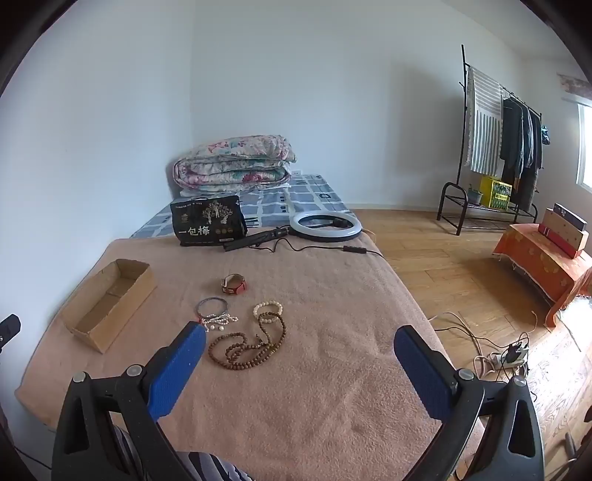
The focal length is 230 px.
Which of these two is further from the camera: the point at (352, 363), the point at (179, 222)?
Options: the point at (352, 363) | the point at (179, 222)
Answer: the point at (179, 222)
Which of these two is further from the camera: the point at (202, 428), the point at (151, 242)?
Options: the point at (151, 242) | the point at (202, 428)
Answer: the point at (151, 242)
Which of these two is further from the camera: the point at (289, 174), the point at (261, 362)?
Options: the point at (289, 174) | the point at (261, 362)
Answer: the point at (289, 174)
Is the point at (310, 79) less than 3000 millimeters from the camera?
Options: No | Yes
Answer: Yes
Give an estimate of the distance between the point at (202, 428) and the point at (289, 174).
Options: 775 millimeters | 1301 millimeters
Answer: 1301 millimeters
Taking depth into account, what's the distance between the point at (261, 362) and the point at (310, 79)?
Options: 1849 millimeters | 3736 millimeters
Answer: 1849 millimeters
